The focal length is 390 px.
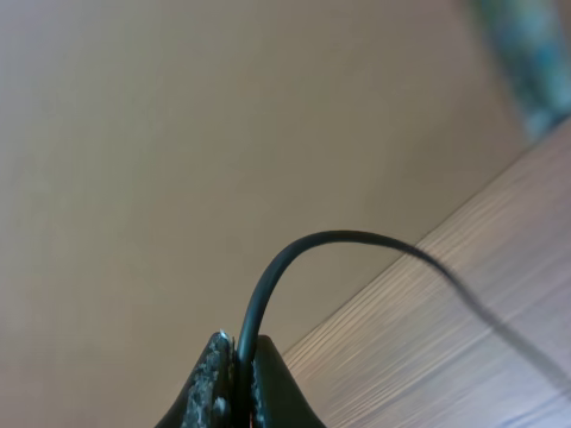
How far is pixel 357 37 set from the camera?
42.7cm

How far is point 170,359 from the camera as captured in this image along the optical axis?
0.628m

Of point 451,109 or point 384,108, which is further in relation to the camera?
point 451,109

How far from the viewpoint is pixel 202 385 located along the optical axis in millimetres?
65

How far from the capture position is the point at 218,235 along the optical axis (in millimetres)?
517

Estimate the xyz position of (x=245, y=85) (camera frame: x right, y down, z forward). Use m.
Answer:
(-0.044, -0.140, 0.416)

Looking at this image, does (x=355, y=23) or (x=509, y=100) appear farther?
(x=509, y=100)

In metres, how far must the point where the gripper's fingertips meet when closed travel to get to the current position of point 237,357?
0.017

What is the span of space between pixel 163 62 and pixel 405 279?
1.552ft

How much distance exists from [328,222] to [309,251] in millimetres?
54

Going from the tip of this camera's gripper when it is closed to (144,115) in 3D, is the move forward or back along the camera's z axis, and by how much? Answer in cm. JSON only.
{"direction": "forward", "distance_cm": 30.5}

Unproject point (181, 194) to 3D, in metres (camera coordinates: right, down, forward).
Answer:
(-0.128, -0.024, 0.464)

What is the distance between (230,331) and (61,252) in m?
0.294

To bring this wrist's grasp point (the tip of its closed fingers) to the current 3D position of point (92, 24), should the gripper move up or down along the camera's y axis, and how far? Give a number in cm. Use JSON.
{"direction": "up", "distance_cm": 21.0}

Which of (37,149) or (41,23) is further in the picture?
(37,149)

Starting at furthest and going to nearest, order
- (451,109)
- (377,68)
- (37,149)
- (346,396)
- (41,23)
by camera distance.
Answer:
(346,396) > (451,109) > (377,68) > (37,149) > (41,23)

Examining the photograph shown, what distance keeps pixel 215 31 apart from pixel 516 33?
365 millimetres

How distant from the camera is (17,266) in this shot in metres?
0.450

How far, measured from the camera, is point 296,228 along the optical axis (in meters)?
0.552

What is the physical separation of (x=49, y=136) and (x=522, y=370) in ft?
1.936

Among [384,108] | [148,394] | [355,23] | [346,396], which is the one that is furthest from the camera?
[148,394]

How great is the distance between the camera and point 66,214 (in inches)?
17.03

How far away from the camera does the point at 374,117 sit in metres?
0.490

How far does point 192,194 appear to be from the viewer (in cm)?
46.9

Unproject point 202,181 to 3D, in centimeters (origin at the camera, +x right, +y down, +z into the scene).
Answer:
(-10.1, -4.0, 46.4)

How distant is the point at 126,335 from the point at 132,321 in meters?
0.032

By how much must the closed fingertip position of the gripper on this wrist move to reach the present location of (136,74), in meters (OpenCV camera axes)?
(-0.141, -0.175, 0.280)
